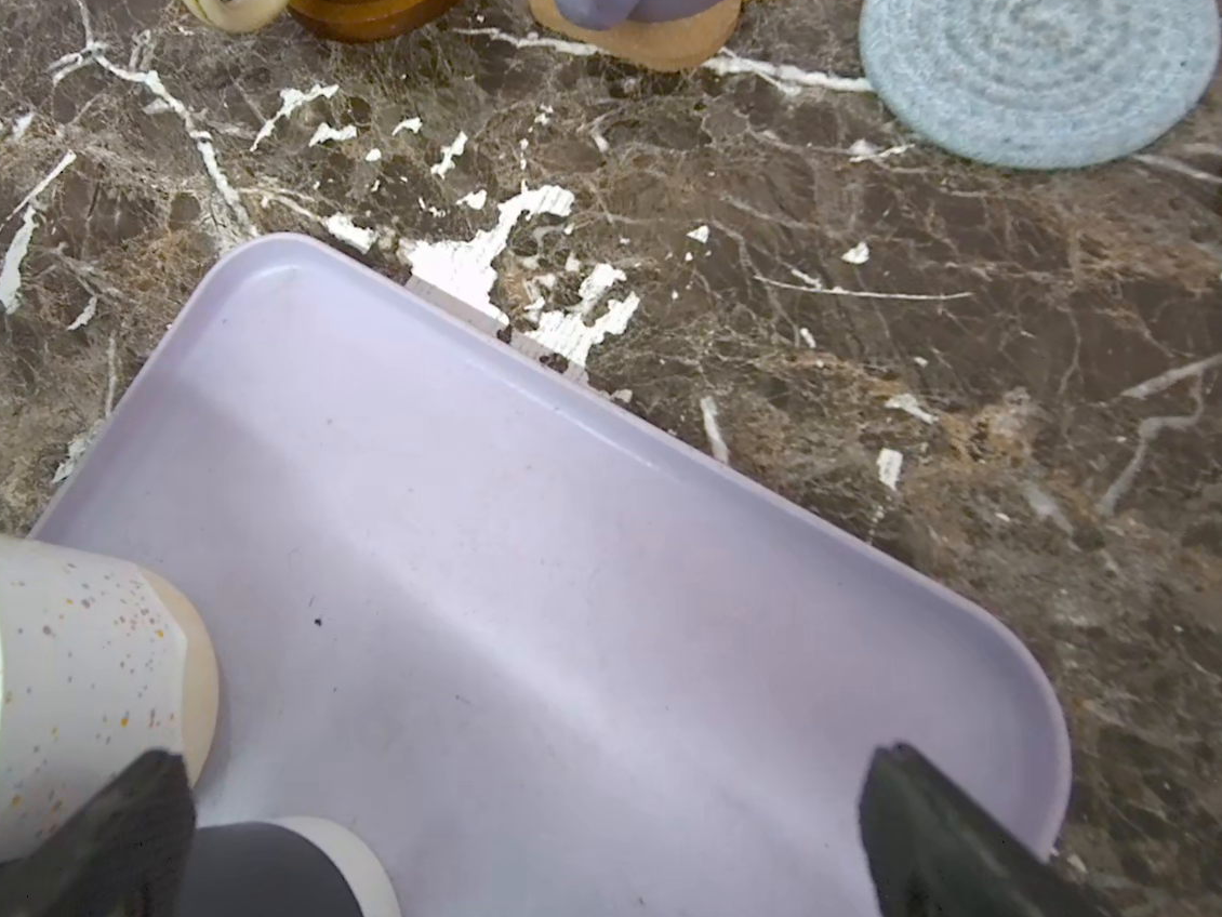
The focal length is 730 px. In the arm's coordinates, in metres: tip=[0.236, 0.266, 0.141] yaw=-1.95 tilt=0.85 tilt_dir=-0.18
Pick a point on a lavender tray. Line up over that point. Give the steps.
Lavender tray: pixel (573, 667)
Spot straight below the gripper: (611, 720)
Gap right in the image ≈ -0.011 m
Gap up in the image ≈ 0.014 m
Image right, in the arm's axes = (cos(yaw), sin(yaw)) = (cos(-1.95), sin(-1.95)) = (-0.370, -0.929)
Image up, in the arm's axes = (-sin(yaw), cos(yaw)) = (0.929, -0.370)
Move = gap right * image right + gap up * image up = -0.011 * (-0.370, -0.929) + 0.014 * (0.929, -0.370) = (0.017, 0.005) m
Target = tip + move = (0.236, 0.266) + (0.017, 0.005) = (0.253, 0.271) m
Distance to move = sqrt(0.017^2 + 0.005^2) = 0.018 m
Already lined up (within 0.02 m)? 0.018 < 0.02, so yes
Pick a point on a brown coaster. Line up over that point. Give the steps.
Brown coaster: pixel (371, 14)
Spot straight below the gripper: (611, 720)
Gap right in the image ≈ -0.087 m
Gap up in the image ≈ 0.258 m
Image right, in the arm's axes = (cos(yaw), sin(yaw)) = (cos(-1.95), sin(-1.95)) = (-0.370, -0.929)
Image up, in the arm's axes = (-sin(yaw), cos(yaw)) = (0.929, -0.370)
Move = gap right * image right + gap up * image up = -0.087 * (-0.370, -0.929) + 0.258 * (0.929, -0.370) = (0.272, -0.015) m
Target = tip + move = (0.236, 0.266) + (0.272, -0.015) = (0.508, 0.251) m
Distance to move = sqrt(0.272^2 + (-0.015)^2) = 0.272 m
Already lined up (within 0.02 m)? 0.272 >= 0.02, so no
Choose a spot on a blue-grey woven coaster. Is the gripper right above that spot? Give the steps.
Blue-grey woven coaster: pixel (1041, 24)
Spot straight below the gripper: (611, 720)
Gap right in the image ≈ 0.160 m
Gap up in the image ≈ 0.206 m
Image right, in the arm's axes = (cos(yaw), sin(yaw)) = (cos(-1.95), sin(-1.95)) = (-0.370, -0.929)
Image up, in the arm's axes = (-sin(yaw), cos(yaw)) = (0.929, -0.370)
Move = gap right * image right + gap up * image up = 0.160 * (-0.370, -0.929) + 0.206 * (0.929, -0.370) = (0.132, -0.225) m
Target = tip + move = (0.236, 0.266) + (0.132, -0.225) = (0.368, 0.041) m
Distance to move = sqrt(0.132^2 + (-0.225)^2) = 0.261 m
Lined up (within 0.02 m)? 0.261 >= 0.02, so no
